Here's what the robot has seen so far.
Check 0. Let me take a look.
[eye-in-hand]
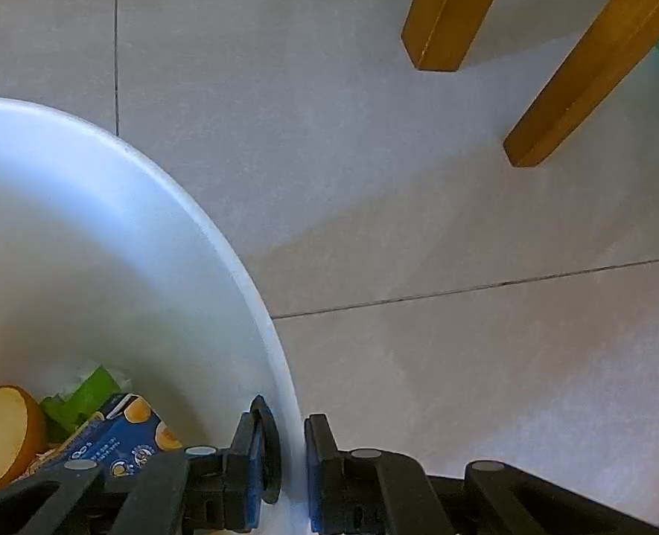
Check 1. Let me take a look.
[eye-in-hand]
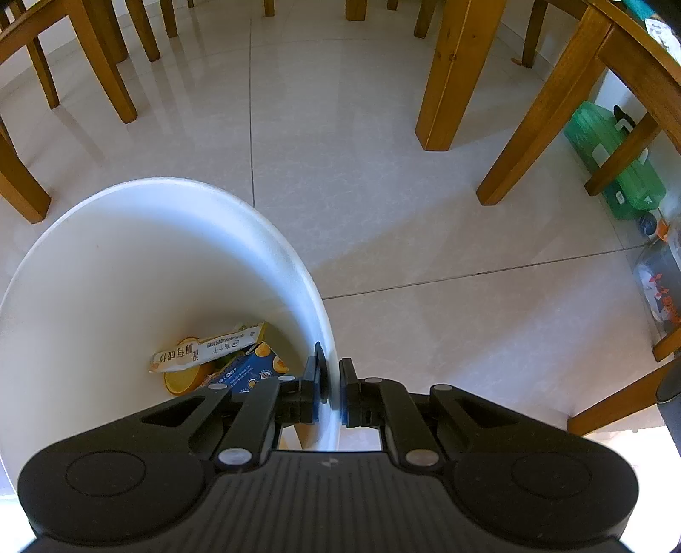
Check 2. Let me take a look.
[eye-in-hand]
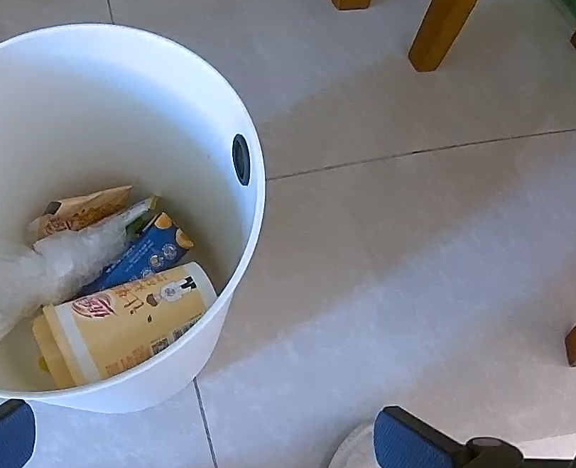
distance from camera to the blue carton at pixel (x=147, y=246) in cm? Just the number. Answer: 45.6
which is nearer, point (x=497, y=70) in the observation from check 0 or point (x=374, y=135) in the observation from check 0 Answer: point (x=374, y=135) in the observation from check 0
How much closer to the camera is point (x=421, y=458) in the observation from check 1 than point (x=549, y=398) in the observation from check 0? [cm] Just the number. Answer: 40.3
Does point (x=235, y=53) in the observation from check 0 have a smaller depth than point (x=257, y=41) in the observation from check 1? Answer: yes
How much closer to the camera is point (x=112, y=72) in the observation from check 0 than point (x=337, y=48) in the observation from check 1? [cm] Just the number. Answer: 18.3
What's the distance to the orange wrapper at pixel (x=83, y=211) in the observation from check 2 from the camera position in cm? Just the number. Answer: 45.5
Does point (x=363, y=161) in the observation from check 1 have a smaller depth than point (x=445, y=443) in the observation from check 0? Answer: no
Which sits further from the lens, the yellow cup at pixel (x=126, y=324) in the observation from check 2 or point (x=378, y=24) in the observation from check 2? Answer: point (x=378, y=24) in the observation from check 2
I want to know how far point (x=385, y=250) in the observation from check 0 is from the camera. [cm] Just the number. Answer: 48.5
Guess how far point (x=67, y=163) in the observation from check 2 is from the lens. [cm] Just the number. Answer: 42.8
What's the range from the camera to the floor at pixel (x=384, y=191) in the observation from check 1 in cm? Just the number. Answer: 50.8
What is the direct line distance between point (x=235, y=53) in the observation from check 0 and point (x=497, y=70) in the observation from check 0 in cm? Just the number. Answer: 31.3
